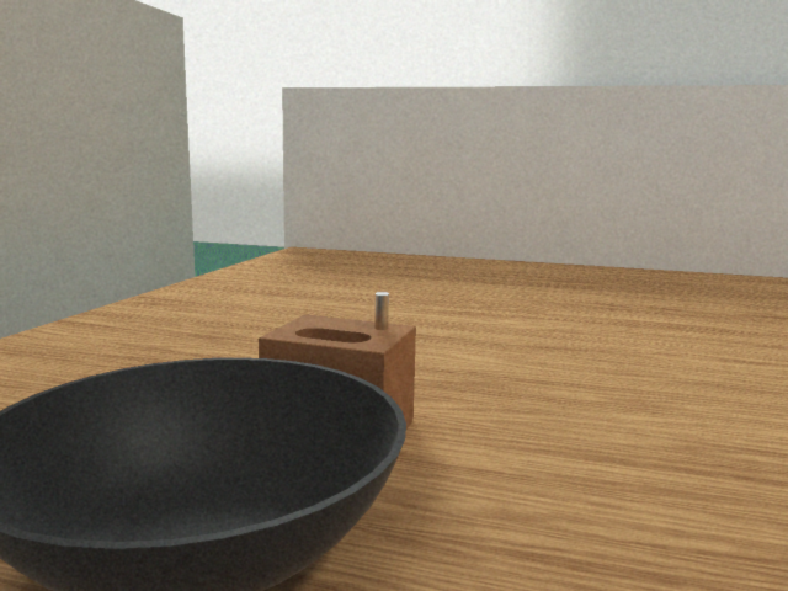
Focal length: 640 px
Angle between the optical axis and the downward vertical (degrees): 78°
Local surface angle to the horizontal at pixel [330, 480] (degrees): 45°
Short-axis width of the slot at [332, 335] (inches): 0.8 inches
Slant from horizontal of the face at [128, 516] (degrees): 7°
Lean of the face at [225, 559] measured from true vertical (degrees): 20°
